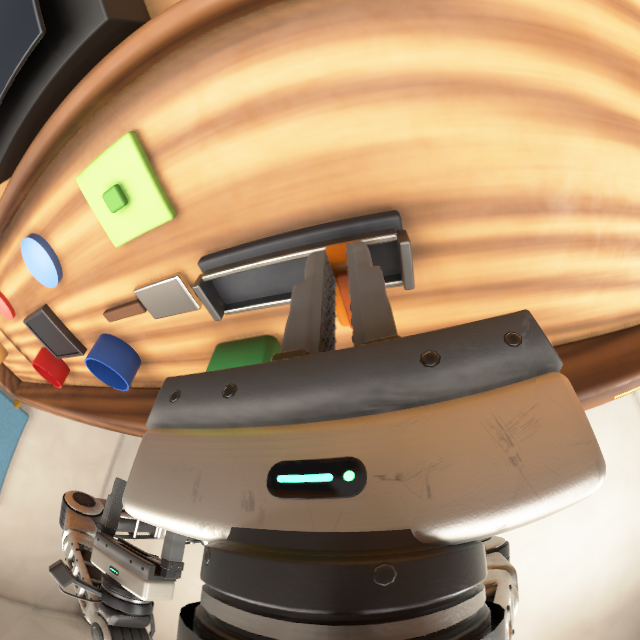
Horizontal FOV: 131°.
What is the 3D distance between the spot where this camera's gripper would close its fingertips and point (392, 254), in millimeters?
58

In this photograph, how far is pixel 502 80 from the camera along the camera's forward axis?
0.099m

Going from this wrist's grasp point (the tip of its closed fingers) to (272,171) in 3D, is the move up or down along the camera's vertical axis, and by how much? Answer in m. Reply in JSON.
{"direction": "up", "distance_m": 0.067}

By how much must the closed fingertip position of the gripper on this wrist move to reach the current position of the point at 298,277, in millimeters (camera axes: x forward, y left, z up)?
(61, 27, 1)

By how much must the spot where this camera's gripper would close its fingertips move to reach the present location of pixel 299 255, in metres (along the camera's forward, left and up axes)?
(0.035, 0.025, 0.012)

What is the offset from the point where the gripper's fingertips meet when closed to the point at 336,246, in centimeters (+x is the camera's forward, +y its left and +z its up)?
(1.7, 0.1, 1.3)

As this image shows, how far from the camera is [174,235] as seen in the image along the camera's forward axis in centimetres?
20.4

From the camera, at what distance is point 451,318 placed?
245mm

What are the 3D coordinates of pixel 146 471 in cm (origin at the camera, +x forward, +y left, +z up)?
(5.4, 4.4, -3.9)

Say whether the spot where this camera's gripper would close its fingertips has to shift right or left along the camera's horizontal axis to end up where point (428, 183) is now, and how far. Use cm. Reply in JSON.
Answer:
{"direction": "right", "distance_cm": 6.1}

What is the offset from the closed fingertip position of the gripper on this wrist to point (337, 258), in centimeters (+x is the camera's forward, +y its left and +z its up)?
(0.7, 0.1, 0.3)

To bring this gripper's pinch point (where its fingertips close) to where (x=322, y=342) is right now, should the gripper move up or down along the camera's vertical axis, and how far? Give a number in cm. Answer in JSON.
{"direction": "down", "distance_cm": 3.9}

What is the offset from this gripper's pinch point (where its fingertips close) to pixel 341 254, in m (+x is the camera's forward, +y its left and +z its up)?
(0.009, -0.001, 0.006)

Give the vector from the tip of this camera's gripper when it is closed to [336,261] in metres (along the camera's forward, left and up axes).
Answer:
(0.005, 0.002, 0.001)

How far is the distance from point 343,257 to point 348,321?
46mm

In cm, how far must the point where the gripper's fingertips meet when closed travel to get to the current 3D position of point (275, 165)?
8.1

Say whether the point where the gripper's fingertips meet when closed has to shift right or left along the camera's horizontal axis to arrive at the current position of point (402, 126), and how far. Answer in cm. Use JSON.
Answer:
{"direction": "right", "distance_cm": 3.9}

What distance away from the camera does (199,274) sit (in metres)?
0.232
